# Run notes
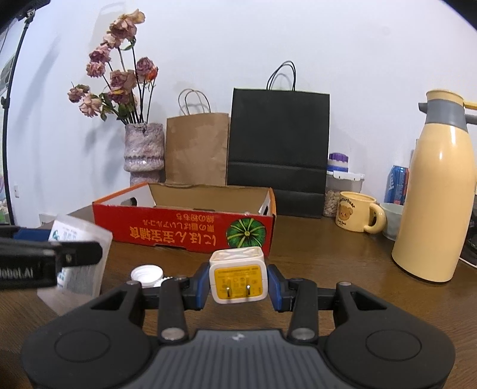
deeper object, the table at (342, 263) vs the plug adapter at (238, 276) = the table
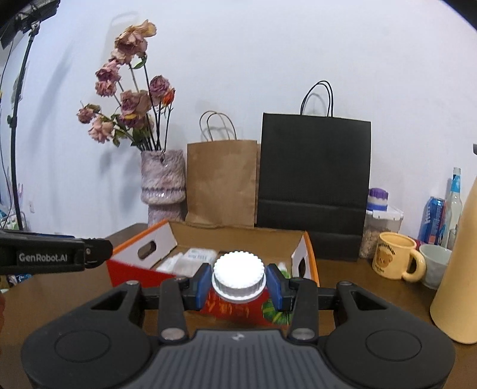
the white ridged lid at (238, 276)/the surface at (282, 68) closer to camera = the white ridged lid at (238, 276)
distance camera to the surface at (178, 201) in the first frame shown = 56.8 cm
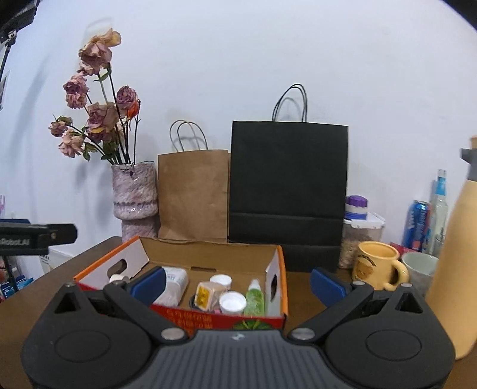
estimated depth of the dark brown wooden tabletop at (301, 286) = 42.3 cm
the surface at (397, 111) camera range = 44.8 cm
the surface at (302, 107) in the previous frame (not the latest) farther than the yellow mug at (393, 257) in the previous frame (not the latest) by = 13.8 cm
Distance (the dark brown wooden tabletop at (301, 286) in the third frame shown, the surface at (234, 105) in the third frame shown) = 47.1 cm
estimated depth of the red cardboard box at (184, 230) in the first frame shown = 33.8 cm
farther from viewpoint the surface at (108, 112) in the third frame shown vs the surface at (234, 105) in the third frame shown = the surface at (234, 105) in the third frame shown
